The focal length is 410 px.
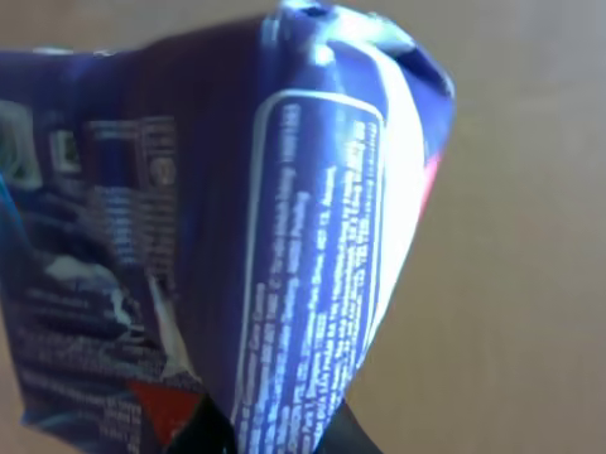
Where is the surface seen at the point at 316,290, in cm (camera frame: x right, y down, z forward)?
(0.2, 1.0, 6.3)

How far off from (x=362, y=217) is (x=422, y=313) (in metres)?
0.351

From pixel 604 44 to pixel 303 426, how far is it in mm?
316

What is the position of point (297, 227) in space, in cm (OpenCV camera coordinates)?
(-0.1, 0.0, 6.0)

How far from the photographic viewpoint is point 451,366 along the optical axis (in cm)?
41.8

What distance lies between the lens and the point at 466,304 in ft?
1.247

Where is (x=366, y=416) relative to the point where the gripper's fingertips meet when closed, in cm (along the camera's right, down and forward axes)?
(7.8, 18.0, 37.3)

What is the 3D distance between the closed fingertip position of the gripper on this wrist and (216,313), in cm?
3.7

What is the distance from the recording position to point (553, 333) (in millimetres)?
387

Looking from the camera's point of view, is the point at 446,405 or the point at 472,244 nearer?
the point at 472,244

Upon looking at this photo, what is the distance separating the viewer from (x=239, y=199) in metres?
0.061

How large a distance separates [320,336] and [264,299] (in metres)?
0.011

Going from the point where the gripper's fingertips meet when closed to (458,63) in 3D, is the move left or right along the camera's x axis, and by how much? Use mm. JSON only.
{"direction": "right", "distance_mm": 112}

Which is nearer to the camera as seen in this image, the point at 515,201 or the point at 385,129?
the point at 385,129

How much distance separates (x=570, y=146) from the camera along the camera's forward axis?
0.303 meters

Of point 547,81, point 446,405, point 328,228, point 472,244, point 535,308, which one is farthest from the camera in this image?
point 446,405

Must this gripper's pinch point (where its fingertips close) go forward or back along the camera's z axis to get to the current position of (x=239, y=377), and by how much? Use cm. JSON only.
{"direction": "back", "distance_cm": 3.2}

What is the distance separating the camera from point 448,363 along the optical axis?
16.41 inches

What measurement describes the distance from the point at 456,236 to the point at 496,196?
0.145ft

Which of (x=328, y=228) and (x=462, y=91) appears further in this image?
(x=462, y=91)

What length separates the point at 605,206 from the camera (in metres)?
0.323

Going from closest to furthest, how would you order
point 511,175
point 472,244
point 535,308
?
point 511,175 < point 472,244 < point 535,308

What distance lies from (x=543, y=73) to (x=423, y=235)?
14.1cm

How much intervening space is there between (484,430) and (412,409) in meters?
0.081

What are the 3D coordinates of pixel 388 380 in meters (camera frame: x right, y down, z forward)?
(0.088, 0.160, 0.436)

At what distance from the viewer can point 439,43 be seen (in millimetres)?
277

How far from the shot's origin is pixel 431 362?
418 millimetres
